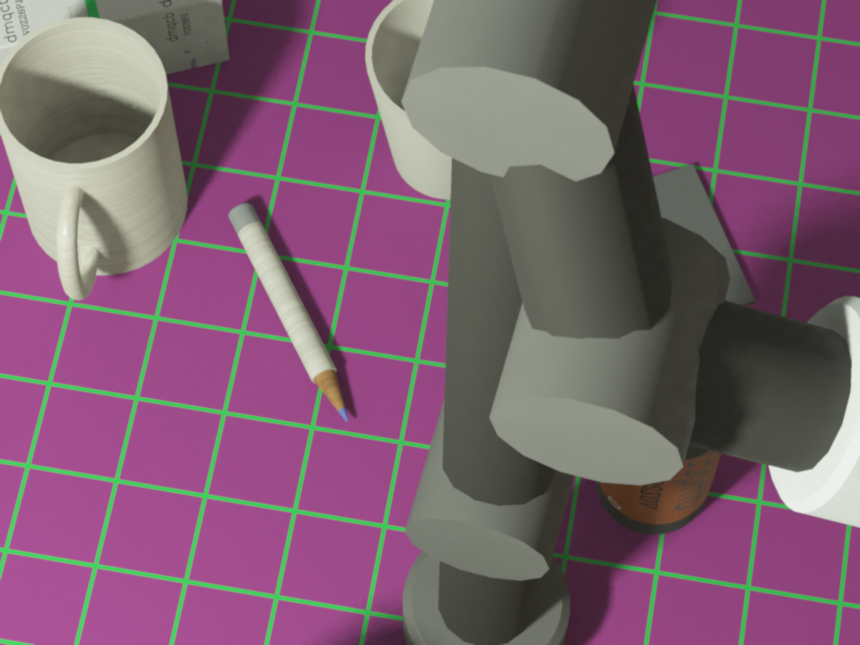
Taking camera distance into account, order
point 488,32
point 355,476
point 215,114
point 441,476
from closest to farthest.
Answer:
1. point 488,32
2. point 441,476
3. point 355,476
4. point 215,114

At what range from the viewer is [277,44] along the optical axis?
4.275ft

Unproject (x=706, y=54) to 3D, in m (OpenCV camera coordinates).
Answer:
(0.146, -0.141, 1.302)

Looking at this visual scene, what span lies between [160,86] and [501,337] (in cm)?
41.3

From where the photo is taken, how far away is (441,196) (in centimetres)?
126.2

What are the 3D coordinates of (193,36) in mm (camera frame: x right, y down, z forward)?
(-121, -147, 1269)

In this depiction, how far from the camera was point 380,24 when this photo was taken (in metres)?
1.198

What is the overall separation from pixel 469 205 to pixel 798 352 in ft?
0.358

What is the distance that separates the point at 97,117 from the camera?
1259mm

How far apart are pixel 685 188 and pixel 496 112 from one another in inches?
24.13

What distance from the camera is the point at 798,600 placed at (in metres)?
1.178

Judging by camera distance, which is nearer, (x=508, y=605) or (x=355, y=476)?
(x=508, y=605)

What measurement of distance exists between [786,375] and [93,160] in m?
0.606

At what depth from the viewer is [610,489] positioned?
117.0 centimetres

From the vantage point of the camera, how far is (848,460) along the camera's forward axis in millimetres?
740

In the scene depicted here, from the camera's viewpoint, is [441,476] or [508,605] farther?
[508,605]

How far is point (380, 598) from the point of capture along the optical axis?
1177mm

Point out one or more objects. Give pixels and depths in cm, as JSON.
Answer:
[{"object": "marker", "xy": [287, 303], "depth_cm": 122.6}]
